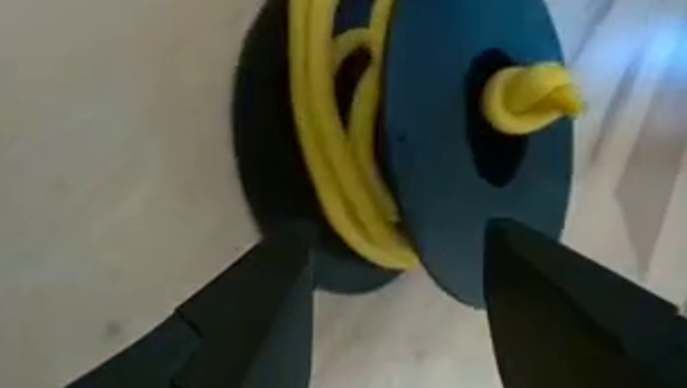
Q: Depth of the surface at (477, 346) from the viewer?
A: The surface at (477, 346) sits 0.194 meters from the camera.
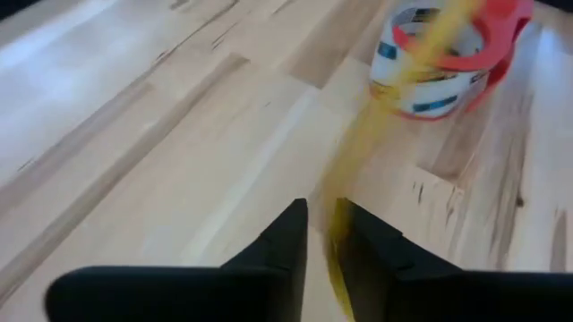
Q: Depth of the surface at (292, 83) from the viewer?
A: The surface at (292, 83) sits 0.246 meters from the camera.
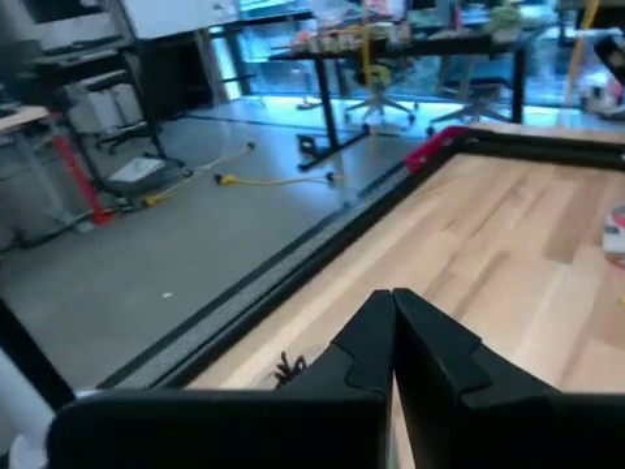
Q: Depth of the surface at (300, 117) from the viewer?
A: The surface at (300, 117) sits 4.407 meters from the camera.
